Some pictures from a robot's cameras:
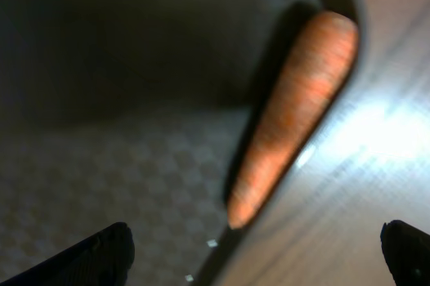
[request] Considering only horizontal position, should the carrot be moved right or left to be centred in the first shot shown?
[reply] left
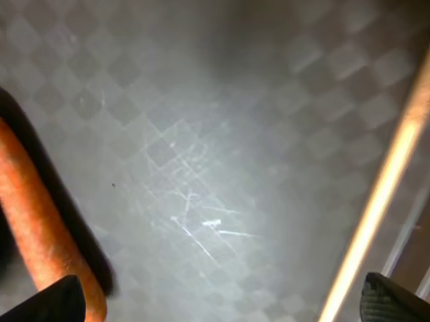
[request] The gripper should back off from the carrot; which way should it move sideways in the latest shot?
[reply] right
